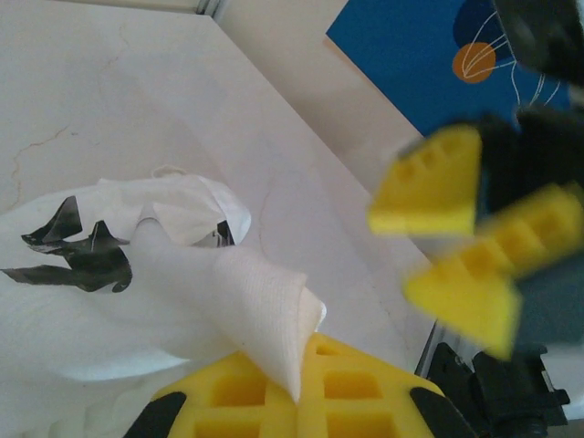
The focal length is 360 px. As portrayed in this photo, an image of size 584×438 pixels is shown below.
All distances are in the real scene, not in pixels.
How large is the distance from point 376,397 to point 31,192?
0.368m

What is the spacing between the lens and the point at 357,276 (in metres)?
0.516

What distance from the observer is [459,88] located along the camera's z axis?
579 mm

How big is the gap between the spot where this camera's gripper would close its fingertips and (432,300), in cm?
6.1

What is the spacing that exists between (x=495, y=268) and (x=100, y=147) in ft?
1.330

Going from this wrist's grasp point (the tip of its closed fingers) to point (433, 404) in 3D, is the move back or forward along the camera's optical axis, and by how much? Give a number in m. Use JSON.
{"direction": "back", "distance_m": 0.034}

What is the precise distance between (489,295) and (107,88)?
1.600 feet

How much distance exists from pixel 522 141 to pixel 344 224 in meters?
0.407

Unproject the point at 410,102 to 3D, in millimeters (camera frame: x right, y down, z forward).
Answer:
(206, -202, 625)

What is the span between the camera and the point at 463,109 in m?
0.588

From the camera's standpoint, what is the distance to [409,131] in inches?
25.35

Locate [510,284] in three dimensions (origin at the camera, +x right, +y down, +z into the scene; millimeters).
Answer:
(68, 21, 111)

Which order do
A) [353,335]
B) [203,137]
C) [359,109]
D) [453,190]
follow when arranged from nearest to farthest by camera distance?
[453,190], [353,335], [203,137], [359,109]

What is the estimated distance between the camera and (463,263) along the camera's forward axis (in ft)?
0.408

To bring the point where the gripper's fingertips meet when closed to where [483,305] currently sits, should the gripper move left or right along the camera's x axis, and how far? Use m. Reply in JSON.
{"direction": "right", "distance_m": 0.061}

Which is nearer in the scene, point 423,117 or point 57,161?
point 57,161

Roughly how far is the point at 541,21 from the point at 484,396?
0.385m

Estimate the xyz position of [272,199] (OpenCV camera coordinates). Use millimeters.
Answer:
(-28, -27, 507)

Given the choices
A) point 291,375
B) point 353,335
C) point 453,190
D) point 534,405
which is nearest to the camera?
point 291,375

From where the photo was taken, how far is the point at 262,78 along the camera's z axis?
2.259 ft

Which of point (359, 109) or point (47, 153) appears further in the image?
point (359, 109)

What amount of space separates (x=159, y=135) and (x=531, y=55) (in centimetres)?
41.6

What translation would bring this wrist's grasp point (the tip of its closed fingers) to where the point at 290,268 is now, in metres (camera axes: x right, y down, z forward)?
(-0.004, 0.028, 0.358)

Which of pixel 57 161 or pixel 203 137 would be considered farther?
pixel 203 137

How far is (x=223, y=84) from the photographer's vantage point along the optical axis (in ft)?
1.974

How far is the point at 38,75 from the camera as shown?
40.3 centimetres

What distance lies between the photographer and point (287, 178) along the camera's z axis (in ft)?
1.817
